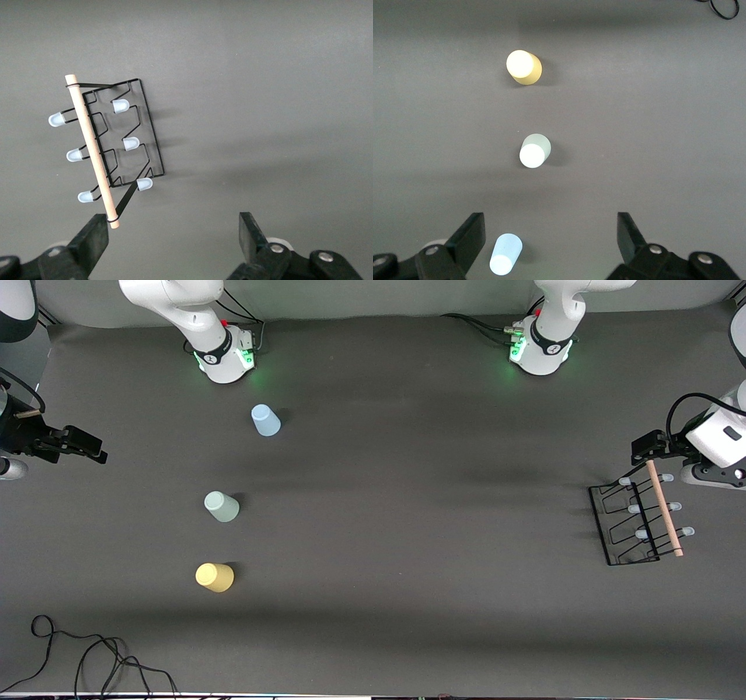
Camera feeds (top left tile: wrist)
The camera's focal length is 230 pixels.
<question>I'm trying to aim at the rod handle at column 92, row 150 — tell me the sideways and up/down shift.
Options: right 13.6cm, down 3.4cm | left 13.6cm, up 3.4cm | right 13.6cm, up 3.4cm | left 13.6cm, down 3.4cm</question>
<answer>left 13.6cm, up 3.4cm</answer>
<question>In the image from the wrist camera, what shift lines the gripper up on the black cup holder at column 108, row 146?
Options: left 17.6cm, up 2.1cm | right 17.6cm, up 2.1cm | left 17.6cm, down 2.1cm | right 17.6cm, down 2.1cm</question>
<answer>left 17.6cm, up 2.1cm</answer>
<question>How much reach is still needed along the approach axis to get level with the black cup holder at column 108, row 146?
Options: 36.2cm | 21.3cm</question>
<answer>36.2cm</answer>
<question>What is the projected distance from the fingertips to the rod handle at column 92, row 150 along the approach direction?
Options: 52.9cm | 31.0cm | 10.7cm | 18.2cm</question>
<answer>18.2cm</answer>
